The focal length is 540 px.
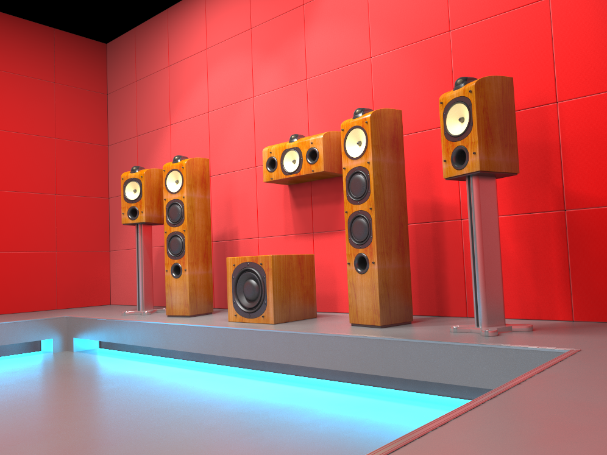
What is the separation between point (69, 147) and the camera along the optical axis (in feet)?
15.9

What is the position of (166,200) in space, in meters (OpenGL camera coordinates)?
(-0.90, 0.18, -3.53)

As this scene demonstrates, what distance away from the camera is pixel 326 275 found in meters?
3.35

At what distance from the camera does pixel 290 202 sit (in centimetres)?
357

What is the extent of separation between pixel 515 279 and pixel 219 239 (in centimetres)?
220

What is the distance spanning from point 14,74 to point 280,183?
2699 millimetres

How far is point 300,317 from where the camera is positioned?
2.95m

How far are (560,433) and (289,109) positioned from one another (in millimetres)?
2964

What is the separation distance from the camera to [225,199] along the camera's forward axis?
4001 mm

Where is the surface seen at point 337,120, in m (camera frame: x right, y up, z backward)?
(0.21, 0.66, -3.33)

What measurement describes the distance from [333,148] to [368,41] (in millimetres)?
673

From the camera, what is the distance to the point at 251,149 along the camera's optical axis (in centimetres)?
383

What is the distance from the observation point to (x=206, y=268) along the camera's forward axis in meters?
3.56

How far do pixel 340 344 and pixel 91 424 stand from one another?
1006mm

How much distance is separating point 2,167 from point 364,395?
3673 mm

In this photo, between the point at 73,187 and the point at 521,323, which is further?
the point at 73,187

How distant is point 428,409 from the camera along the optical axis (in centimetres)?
201

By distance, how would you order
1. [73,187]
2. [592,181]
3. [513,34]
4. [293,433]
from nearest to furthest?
[293,433], [592,181], [513,34], [73,187]

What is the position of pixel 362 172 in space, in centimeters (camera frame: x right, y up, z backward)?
(28, 26, -254)

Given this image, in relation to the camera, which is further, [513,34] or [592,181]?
[513,34]

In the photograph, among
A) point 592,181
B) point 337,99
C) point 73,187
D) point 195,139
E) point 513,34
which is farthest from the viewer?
point 73,187

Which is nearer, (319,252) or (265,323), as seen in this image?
(265,323)

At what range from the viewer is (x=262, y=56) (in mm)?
3781
